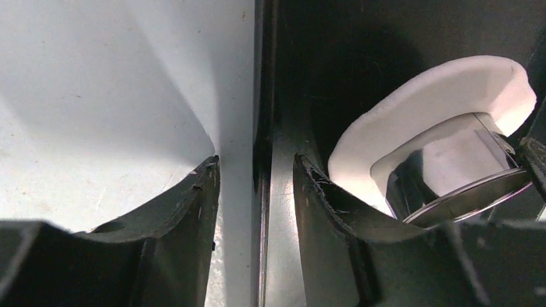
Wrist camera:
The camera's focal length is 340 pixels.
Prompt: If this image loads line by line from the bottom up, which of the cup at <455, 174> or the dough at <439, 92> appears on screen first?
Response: The cup.

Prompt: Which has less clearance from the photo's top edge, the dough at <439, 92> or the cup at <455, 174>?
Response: The dough.

